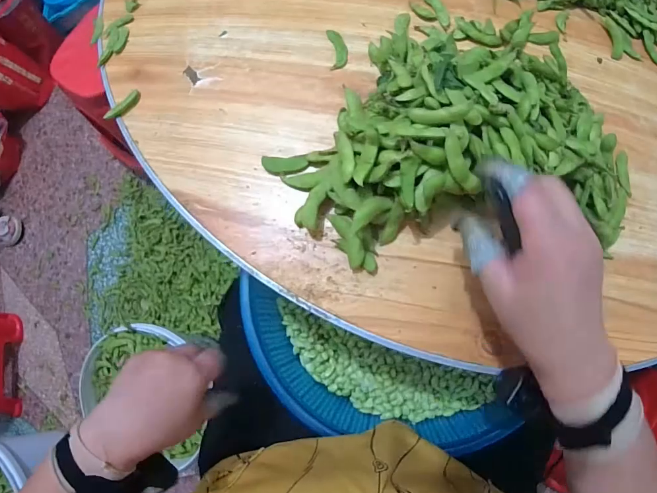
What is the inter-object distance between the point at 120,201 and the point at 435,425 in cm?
115.9

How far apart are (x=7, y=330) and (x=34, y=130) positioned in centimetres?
81.8

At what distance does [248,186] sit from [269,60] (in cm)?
13.0

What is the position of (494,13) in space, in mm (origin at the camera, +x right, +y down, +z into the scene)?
(178, -245, 356)

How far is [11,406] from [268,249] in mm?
1479

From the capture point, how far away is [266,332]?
478mm

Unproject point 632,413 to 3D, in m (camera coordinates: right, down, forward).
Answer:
(0.201, 0.115, 0.197)

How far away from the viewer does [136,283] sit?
1146mm

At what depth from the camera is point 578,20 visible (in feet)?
1.137

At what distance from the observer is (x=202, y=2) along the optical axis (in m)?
0.389

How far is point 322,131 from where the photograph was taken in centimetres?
34.3

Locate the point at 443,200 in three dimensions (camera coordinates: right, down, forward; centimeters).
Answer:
(9.1, -3.6, 31.2)

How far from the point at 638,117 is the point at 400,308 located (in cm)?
32.3

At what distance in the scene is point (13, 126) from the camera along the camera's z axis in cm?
130.7

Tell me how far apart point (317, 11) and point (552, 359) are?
37.6 cm

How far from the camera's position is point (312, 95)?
1.147 feet

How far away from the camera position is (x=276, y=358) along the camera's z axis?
1.556ft

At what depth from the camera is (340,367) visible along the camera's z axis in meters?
0.513
